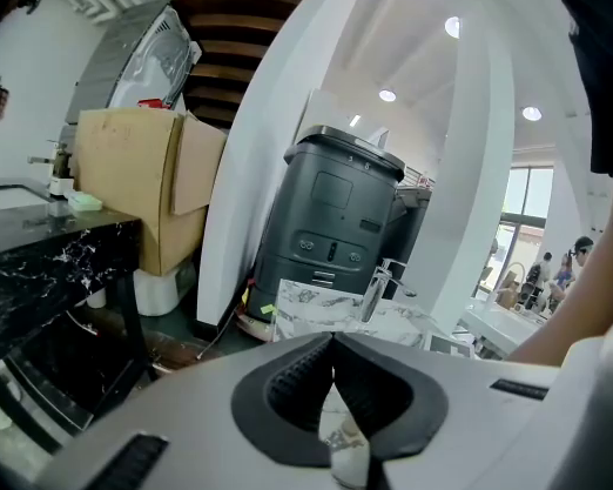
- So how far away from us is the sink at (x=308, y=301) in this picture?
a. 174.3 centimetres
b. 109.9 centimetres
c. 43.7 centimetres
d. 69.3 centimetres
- c
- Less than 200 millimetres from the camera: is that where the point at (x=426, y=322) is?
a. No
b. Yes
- a
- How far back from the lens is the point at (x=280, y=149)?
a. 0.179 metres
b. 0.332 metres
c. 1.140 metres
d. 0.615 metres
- c
